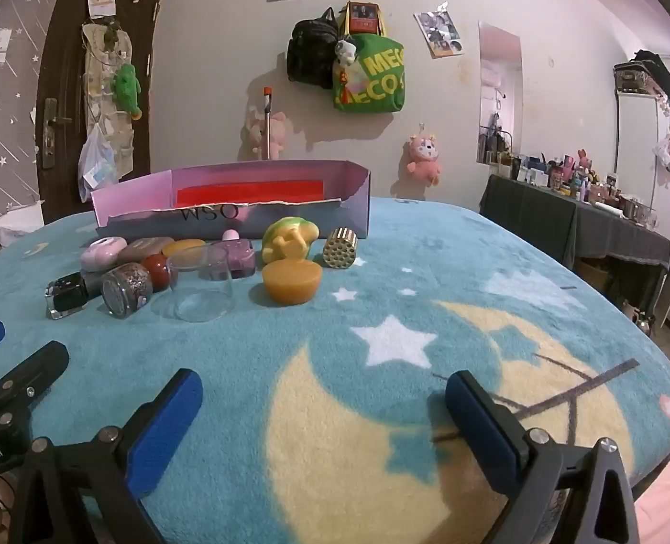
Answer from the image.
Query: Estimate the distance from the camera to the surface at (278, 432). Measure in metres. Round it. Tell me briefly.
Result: 0.09 meters or so.
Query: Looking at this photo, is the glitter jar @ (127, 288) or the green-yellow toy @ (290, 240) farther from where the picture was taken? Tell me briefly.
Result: The green-yellow toy is the farther one.
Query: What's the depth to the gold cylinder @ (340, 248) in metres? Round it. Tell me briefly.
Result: The depth is 0.22 meters.
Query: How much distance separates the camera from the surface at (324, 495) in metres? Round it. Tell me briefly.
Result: Around 0.07 meters.
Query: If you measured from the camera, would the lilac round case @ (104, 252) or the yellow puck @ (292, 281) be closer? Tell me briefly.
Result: It's the yellow puck.
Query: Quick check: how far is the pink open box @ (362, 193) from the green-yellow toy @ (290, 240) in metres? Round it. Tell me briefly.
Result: 0.10 meters or so.
